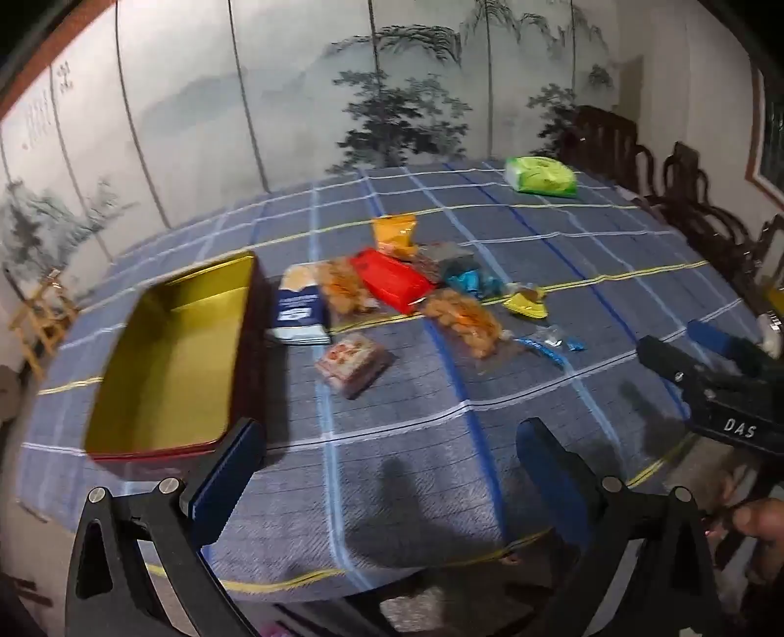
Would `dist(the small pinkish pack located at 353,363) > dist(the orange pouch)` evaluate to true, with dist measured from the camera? No.
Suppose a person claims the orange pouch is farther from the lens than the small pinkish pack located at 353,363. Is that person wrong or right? Right.
